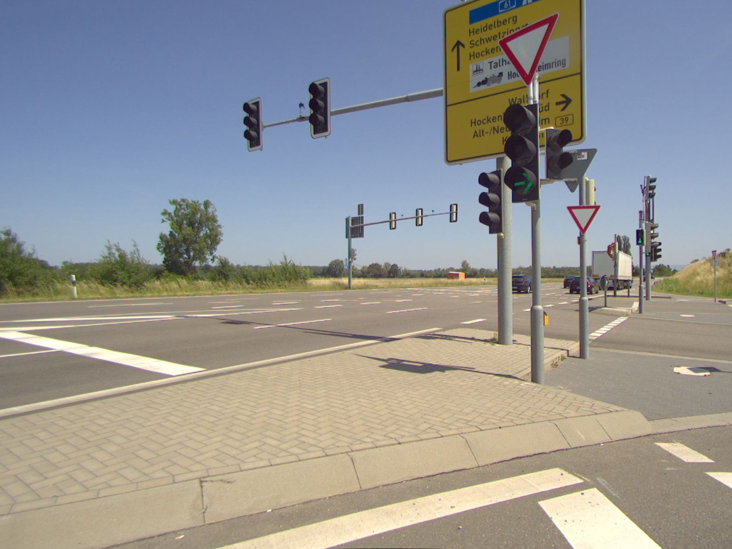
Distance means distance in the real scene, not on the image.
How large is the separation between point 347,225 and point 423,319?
2648 cm

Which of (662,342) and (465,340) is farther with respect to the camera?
(662,342)

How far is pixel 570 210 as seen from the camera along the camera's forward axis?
317 inches

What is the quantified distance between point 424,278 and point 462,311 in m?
36.0

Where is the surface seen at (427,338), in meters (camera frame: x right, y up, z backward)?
(1.17, -1.16, -8.46)

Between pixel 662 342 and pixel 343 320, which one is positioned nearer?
pixel 662 342

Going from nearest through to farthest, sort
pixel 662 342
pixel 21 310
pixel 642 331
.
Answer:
pixel 662 342 → pixel 642 331 → pixel 21 310

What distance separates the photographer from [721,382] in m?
5.98

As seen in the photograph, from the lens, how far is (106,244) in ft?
87.8

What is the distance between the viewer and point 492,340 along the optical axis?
8.51 metres

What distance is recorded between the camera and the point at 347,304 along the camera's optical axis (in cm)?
1793

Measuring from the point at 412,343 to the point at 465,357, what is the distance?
53.5 inches

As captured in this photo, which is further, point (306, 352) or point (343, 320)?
point (343, 320)

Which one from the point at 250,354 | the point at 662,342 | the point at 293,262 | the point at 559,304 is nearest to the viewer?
the point at 250,354

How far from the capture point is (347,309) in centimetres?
1612

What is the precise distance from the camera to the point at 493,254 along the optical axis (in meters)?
8.55

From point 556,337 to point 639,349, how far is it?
5.16 ft

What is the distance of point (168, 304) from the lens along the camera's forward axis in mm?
17007

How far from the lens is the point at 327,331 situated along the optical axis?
34.7 feet

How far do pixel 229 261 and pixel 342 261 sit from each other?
402 inches

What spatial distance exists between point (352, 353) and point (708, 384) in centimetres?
499

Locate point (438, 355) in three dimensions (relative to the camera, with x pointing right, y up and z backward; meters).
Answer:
(1.12, -1.20, -6.88)

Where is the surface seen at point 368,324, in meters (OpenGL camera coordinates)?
(0.09, -1.24, -11.68)
